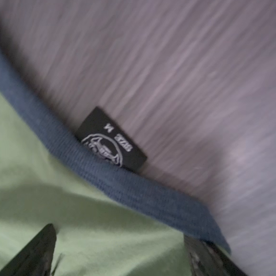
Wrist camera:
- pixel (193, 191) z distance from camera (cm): 9
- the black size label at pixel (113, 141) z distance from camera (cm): 9
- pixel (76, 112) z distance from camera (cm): 9
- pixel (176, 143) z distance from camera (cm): 8
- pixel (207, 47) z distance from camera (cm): 7
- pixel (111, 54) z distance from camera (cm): 8
